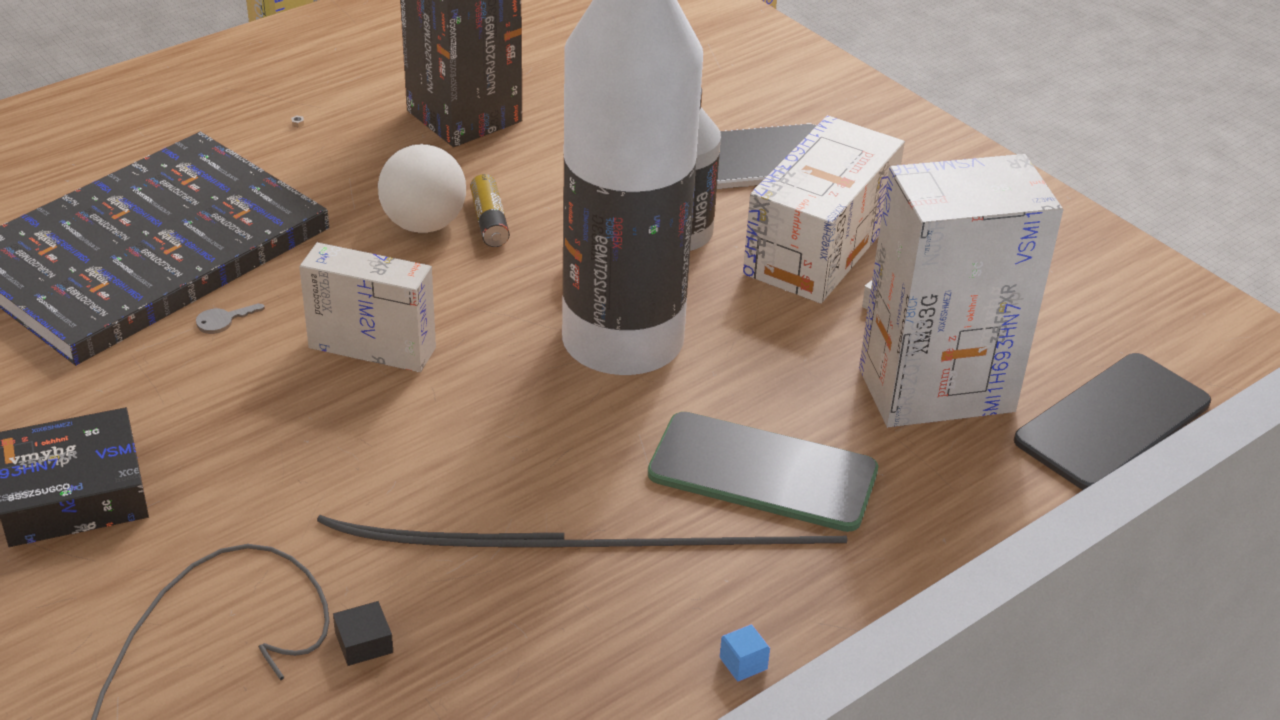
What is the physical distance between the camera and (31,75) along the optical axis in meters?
3.194

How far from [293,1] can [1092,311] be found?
4.260 ft

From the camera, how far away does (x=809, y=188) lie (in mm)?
1262

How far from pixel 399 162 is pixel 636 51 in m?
0.298

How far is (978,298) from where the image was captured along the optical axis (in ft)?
3.662

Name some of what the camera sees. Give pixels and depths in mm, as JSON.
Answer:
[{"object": "box", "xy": [819, 208], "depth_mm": 1243}, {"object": "block", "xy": [744, 652], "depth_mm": 992}]

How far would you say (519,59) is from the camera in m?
1.416

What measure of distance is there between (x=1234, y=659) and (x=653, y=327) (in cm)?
51.0

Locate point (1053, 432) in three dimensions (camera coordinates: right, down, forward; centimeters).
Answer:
(27.9, 4.9, 116.5)

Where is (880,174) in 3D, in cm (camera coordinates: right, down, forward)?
(18.0, -13.9, 129.2)

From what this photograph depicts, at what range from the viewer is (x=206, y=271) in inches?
49.32

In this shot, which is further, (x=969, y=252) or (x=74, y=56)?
(x=74, y=56)

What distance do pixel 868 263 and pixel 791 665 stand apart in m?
0.407

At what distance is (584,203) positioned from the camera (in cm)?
112.8

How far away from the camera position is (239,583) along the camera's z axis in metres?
1.046

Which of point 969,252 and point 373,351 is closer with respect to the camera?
point 969,252

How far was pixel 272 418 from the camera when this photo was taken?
1.161m

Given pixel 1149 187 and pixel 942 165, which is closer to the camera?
pixel 942 165
